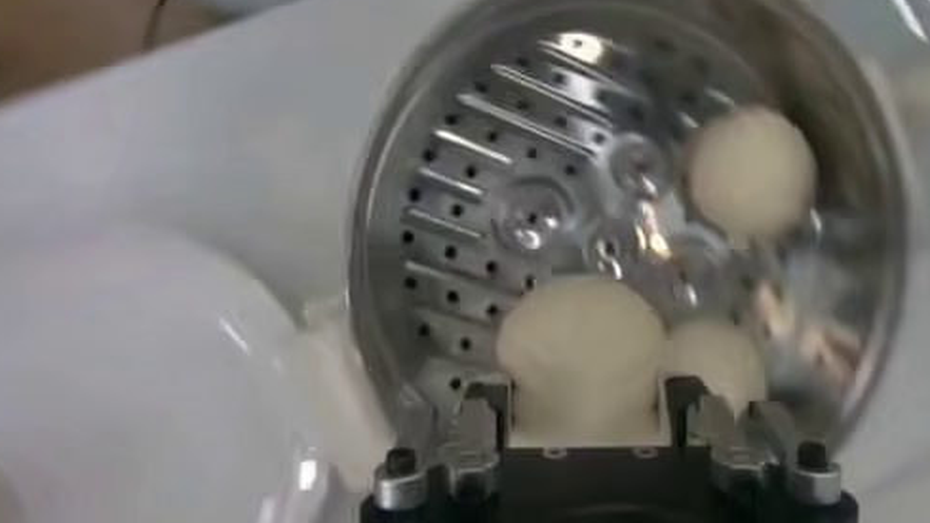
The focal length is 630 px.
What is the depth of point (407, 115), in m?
0.332
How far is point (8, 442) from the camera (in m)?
0.420
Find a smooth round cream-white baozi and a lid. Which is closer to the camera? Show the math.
Smooth round cream-white baozi: pixel (752, 170), depth ≈ 35.4 cm
Lid: pixel (917, 8), depth ≈ 58.6 cm
Comparison: 35.4 < 58.6
Closer to the camera: smooth round cream-white baozi
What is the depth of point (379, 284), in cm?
32.5
